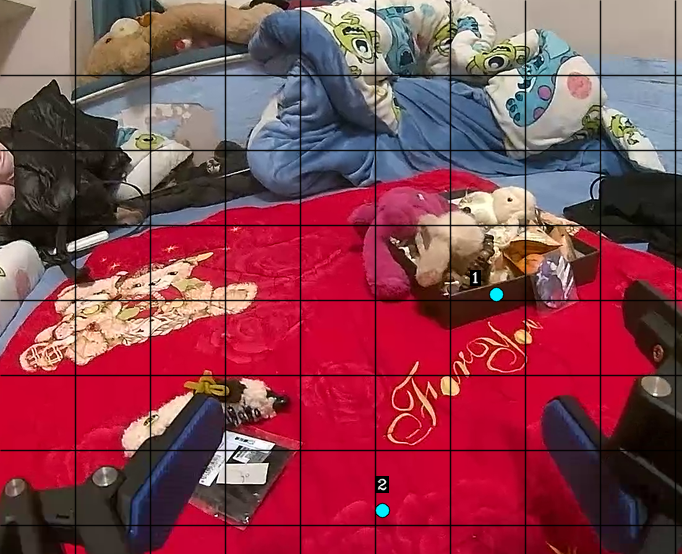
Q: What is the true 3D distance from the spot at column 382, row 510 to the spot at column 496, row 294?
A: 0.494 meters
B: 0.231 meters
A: B
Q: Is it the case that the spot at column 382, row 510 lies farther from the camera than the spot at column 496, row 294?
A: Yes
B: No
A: B
